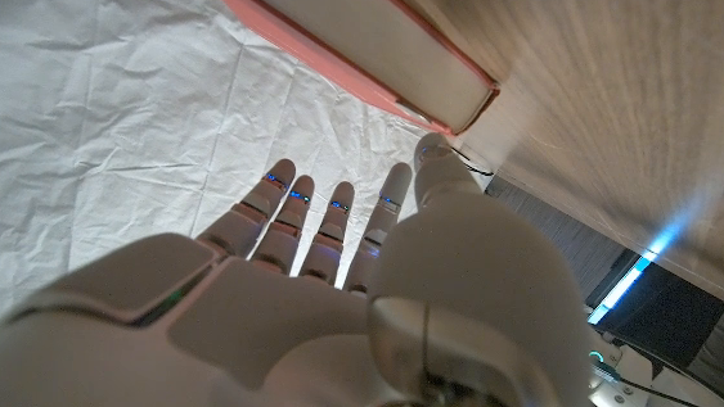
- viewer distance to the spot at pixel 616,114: 5in
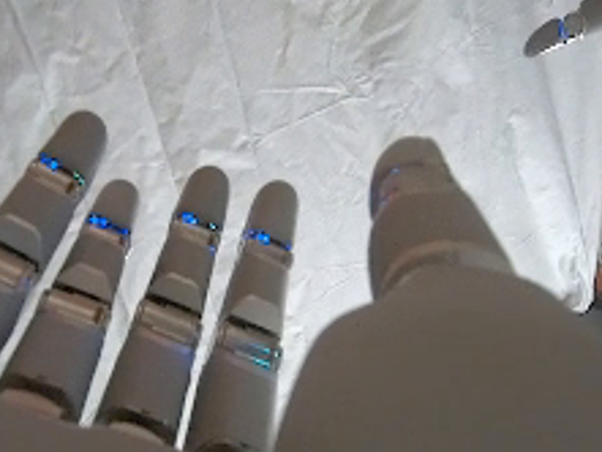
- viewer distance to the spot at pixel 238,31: 30in
